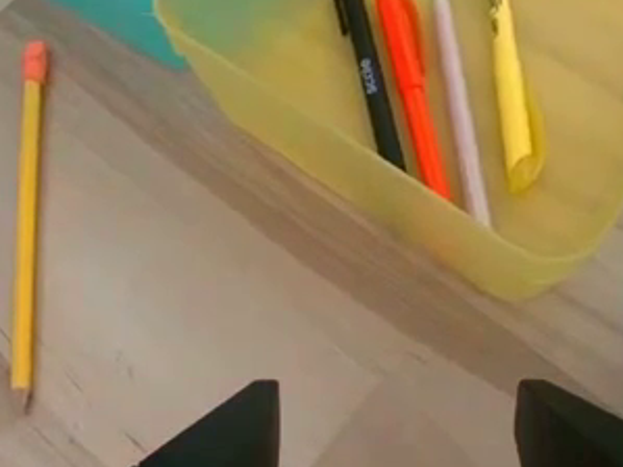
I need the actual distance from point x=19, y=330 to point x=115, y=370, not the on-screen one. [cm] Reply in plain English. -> They're about 4.5 cm apart.
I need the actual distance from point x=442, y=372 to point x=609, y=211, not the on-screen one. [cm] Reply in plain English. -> They're about 9.8 cm apart.
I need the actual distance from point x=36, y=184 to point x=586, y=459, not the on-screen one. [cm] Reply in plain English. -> They're about 28.9 cm apart.
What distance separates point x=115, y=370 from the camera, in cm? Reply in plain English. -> Approximately 27.6 cm.
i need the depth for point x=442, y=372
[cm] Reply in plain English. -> Depth: 25.9 cm.
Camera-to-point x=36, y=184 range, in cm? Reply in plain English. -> Close to 31.6 cm.
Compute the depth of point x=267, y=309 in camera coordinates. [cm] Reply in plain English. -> Its depth is about 27.8 cm.
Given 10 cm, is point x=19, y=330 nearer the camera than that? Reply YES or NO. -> NO
